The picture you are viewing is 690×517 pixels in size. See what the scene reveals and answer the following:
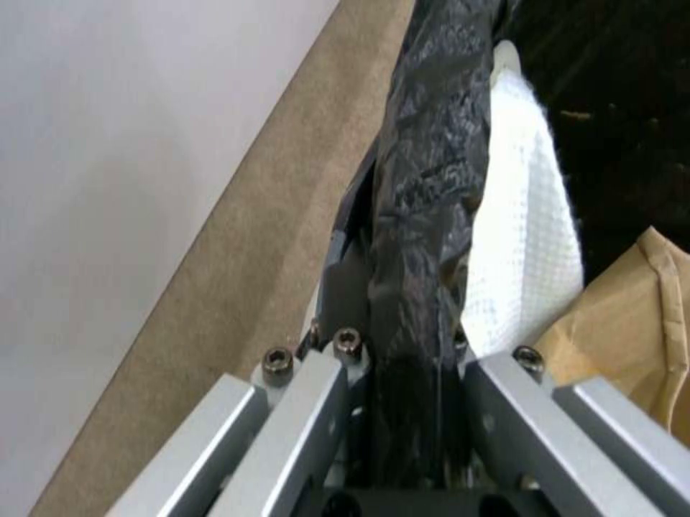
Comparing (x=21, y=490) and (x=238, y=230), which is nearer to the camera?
(x=21, y=490)

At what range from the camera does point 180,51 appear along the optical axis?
0.394 m

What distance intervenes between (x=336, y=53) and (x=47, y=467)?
0.751 meters

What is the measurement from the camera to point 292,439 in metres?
0.071

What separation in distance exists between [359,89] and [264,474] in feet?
2.577

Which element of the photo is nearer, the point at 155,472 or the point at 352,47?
the point at 155,472

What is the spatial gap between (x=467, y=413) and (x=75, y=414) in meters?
0.503

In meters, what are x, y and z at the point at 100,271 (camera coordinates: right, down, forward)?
(-0.276, 0.011, 0.396)

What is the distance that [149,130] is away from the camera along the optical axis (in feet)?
1.284

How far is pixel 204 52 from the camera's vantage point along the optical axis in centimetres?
43.5

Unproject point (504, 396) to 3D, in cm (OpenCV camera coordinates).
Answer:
(3.6, 2.3, 7.9)

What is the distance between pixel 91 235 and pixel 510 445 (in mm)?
419

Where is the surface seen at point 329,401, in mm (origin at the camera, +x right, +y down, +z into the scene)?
(-4, 25, 82)

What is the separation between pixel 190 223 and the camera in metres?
0.537

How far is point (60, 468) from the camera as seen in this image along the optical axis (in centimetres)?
42.7

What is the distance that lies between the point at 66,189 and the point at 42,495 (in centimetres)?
29.2

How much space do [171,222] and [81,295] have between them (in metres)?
0.138

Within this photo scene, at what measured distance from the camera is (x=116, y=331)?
0.451 metres

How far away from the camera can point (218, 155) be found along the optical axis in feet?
1.816

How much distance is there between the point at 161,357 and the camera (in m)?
0.493

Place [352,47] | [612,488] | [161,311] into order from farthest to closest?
1. [352,47]
2. [161,311]
3. [612,488]

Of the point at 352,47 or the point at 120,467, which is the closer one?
the point at 120,467

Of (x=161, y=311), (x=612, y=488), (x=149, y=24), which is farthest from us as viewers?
(x=161, y=311)
